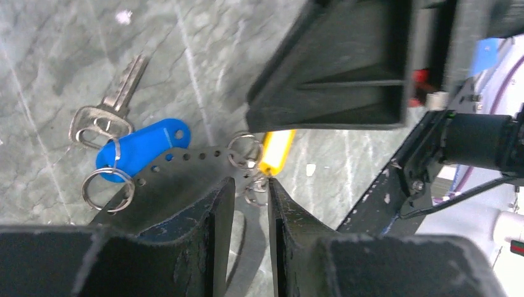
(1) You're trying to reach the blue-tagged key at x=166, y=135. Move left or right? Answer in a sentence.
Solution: Horizontally, the blue-tagged key at x=166, y=135 is offset from the gripper to the left.
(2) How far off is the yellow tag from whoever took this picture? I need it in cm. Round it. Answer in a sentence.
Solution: By my estimate, the yellow tag is 18 centimetres from the camera.
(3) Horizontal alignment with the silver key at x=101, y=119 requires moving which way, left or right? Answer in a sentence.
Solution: To line up with the silver key at x=101, y=119, the gripper must shift left.
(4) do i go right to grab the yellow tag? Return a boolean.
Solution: True
